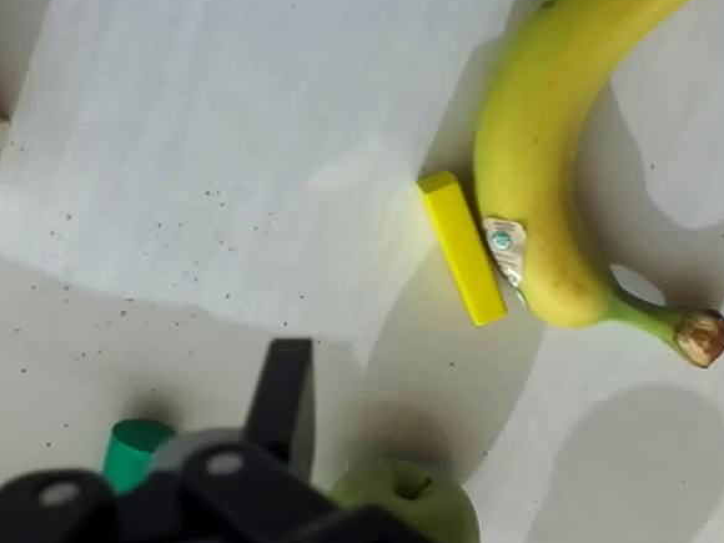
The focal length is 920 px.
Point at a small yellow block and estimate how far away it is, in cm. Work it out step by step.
Pixel: (458, 235)
Opposite edges: (434, 175), (492, 320)
Span in pixels = sqrt((492 - 434)**2 + (320 - 175)**2) = 156 px
True span ~ 6.5 cm
Distance from the camera = focal length * true span / span in pixels = 920 * 6.5 / 156 = 38.3 cm
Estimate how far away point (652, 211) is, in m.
0.40
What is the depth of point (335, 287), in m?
0.39
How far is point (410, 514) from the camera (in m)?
0.37
